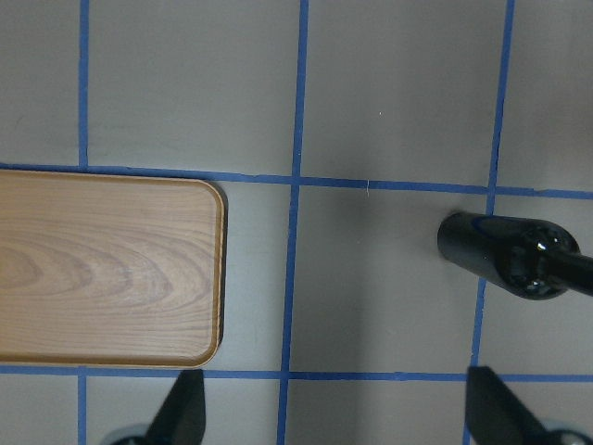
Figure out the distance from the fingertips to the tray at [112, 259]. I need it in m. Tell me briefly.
Approximately 0.412 m.
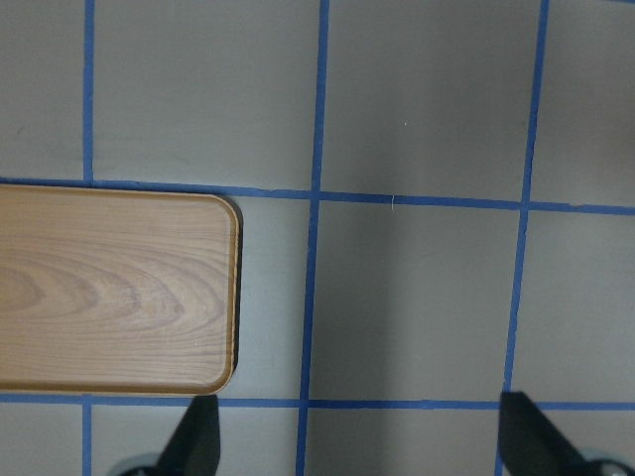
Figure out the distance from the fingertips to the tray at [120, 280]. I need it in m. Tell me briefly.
Approximately 0.412 m.
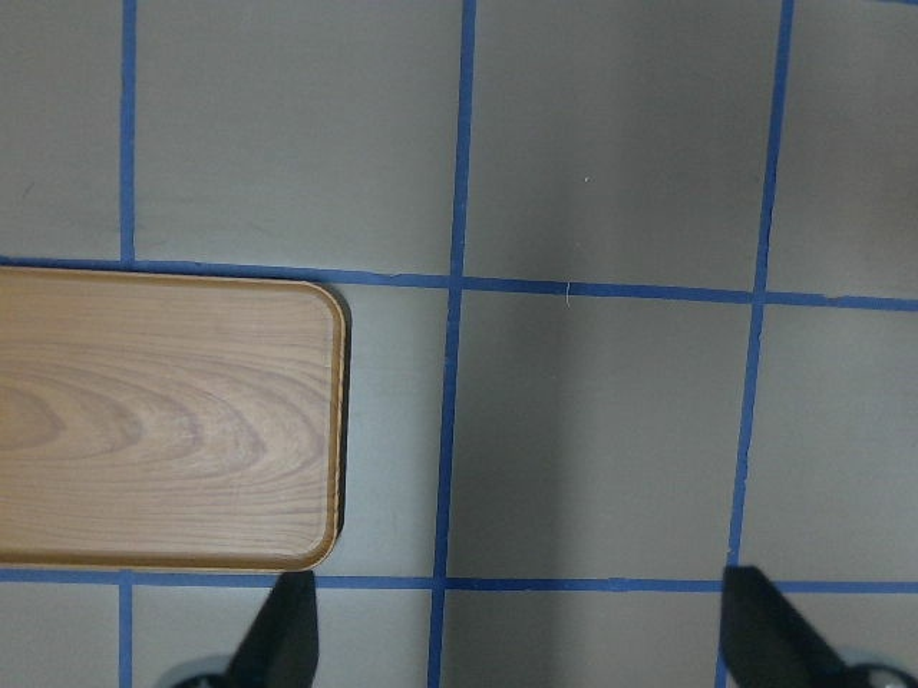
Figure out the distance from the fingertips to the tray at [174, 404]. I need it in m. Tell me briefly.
Approximately 0.412 m.
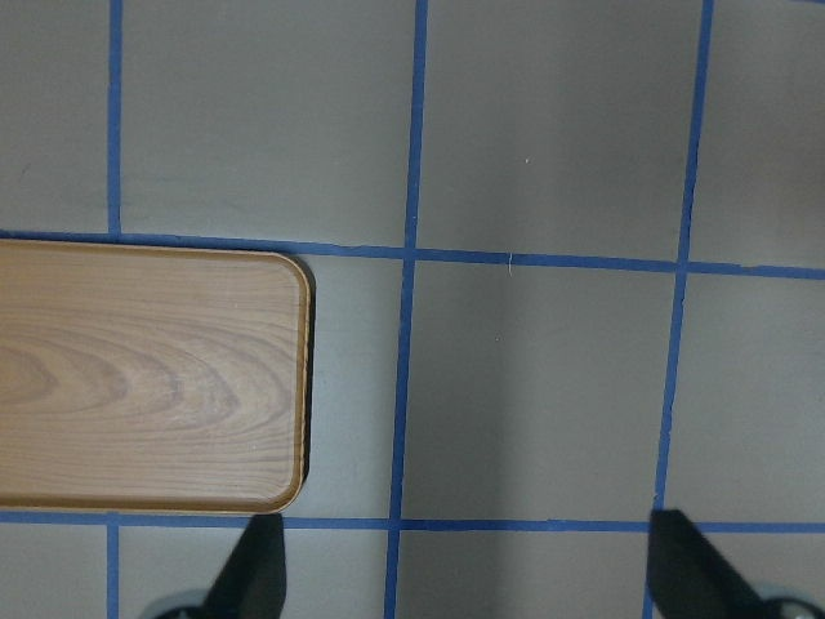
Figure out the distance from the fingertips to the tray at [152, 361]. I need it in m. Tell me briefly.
Approximately 0.413 m.
